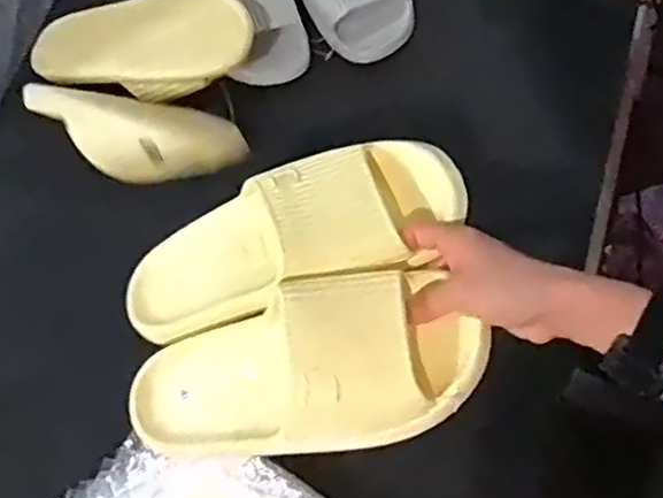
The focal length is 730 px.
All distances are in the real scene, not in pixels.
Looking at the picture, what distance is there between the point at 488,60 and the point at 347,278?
396 millimetres

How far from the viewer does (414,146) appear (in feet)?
1.71

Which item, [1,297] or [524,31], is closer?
[1,297]

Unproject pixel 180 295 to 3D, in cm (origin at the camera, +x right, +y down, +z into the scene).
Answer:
(-11.8, 3.6, 57.5)

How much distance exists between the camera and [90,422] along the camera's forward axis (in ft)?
2.24

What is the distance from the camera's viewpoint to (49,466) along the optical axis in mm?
645

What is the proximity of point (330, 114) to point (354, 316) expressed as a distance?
1.254 feet

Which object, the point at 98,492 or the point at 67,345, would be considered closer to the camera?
the point at 98,492

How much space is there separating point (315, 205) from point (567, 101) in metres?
0.37

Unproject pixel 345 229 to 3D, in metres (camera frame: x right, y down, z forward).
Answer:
(0.009, -0.013, 0.488)

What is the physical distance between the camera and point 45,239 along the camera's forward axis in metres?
0.71

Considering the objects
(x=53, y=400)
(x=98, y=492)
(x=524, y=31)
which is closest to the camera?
(x=98, y=492)

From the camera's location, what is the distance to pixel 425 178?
513mm

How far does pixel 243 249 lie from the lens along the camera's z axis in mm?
580

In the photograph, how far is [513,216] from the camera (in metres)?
0.79

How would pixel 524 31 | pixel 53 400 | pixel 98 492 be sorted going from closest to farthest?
pixel 98 492
pixel 53 400
pixel 524 31

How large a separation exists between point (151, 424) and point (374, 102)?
16.89 inches

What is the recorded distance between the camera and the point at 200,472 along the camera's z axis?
1.799 feet

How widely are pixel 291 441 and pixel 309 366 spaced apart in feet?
0.17

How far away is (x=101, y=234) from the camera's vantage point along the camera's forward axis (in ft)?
2.42

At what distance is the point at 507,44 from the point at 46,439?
0.59 meters

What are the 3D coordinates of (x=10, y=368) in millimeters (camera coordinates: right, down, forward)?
(-288, 107, 659)

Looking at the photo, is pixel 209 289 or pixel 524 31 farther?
pixel 524 31
